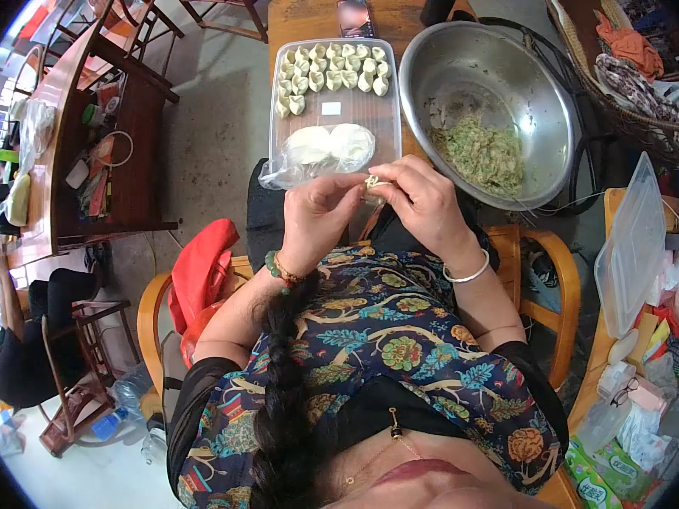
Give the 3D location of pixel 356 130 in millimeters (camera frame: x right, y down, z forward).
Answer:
(30, -218, 425)

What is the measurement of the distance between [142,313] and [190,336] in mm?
193

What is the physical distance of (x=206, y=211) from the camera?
1062 millimetres

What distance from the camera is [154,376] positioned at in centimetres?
51.0

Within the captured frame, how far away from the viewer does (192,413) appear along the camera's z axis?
17.3cm

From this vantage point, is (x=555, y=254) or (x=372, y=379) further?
(x=555, y=254)

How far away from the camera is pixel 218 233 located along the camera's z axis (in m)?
0.717

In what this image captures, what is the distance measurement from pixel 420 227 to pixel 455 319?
0.384 ft

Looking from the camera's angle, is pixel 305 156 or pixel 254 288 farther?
pixel 305 156

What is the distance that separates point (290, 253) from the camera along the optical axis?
0.917 feet

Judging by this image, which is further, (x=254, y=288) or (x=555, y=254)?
(x=555, y=254)

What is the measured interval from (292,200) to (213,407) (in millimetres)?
213

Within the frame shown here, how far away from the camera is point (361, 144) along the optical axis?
1.327 ft

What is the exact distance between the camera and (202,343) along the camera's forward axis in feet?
1.087

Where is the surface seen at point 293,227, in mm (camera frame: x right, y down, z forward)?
(-48, -28, 267)

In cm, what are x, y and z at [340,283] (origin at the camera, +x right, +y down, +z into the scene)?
(0.2, 4.0, 36.0)

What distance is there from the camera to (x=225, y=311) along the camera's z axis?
329mm

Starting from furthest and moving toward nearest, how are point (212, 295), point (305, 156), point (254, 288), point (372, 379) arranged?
point (212, 295) → point (305, 156) → point (254, 288) → point (372, 379)

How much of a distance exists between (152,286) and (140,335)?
0.461ft

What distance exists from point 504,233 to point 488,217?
440mm

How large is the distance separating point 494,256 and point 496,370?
474mm

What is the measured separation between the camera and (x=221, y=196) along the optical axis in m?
1.047

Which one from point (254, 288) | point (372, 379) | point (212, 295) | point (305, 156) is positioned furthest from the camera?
point (212, 295)
